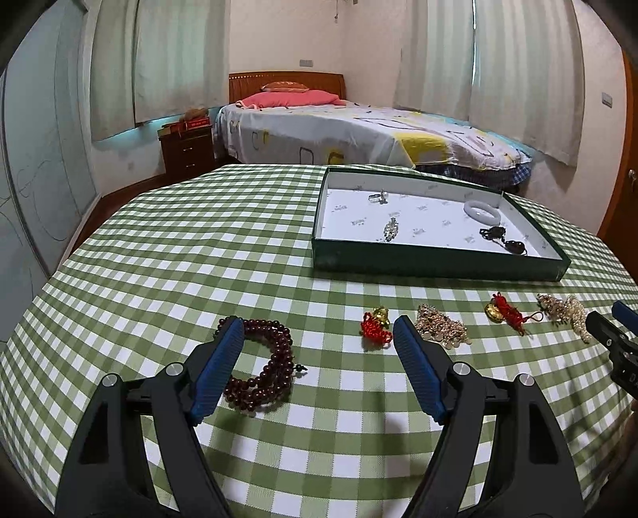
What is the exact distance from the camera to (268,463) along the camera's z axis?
9.7cm

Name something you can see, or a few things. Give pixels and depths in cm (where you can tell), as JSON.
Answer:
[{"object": "dark bracelet", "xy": [503, 239]}, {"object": "checked tablecloth", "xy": [160, 259], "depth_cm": 23.7}, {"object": "ring", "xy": [377, 197]}, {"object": "green tray", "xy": [435, 265], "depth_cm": 20.9}, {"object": "red knot charm", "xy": [375, 325], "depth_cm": 16.6}, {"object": "dark red beads", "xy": [269, 368], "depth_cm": 13.4}]

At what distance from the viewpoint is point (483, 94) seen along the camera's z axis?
1.179m

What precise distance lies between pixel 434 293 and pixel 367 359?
0.308 feet

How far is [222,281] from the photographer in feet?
0.700

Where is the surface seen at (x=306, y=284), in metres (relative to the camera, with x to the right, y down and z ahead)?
(-0.011, 0.024, 0.213)

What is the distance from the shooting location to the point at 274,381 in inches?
5.08

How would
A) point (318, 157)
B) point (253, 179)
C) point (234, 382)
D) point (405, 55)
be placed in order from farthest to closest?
point (405, 55) > point (318, 157) > point (253, 179) > point (234, 382)

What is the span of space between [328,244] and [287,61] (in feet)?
9.052

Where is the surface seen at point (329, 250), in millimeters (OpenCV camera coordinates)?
(9, -5, 209)

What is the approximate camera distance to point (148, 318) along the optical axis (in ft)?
0.556

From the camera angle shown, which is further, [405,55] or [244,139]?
[405,55]

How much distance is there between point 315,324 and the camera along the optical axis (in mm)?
178

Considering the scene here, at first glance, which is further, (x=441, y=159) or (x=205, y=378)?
(x=441, y=159)

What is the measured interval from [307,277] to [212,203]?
225 mm

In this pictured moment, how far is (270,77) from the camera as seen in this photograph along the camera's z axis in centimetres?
196.2

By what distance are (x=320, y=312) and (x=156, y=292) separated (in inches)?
6.23

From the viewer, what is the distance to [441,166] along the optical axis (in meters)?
0.635
